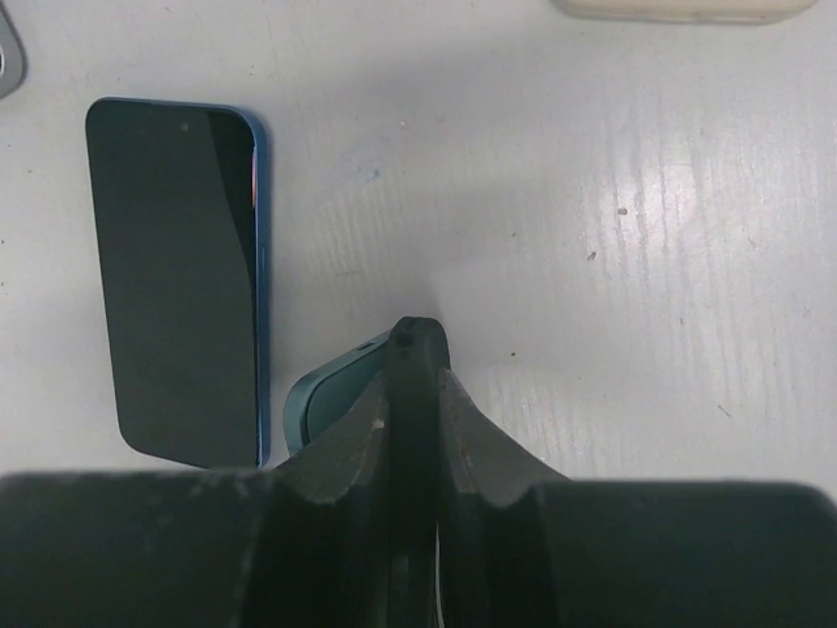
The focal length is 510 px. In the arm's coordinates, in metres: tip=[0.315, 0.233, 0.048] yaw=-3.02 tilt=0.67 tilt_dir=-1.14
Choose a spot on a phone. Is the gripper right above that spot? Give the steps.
Phone: pixel (178, 169)
Going straight down, the gripper lands at: (440, 344)
Offset right in the image ≈ -0.095 m
Offset up in the image ≈ 0.062 m
Image right, in the arm's axes = (cos(yaw), sin(yaw)) = (cos(-3.02), sin(-3.02)) = (-0.993, -0.121)
Image up, in the arm's axes = (-sin(yaw), cos(yaw)) = (0.121, -0.993)
Move = offset right * image right + offset up * image up = -0.095 * (-0.993, -0.121) + 0.062 * (0.121, -0.993) = (0.102, -0.050) m
New position = tip + move = (0.315, 0.233) + (0.102, -0.050) = (0.417, 0.183) m
Distance to move = sqrt(0.102^2 + (-0.050)^2) = 0.114 m
Lined up (within 0.02 m)? 0.114 >= 0.02, so no
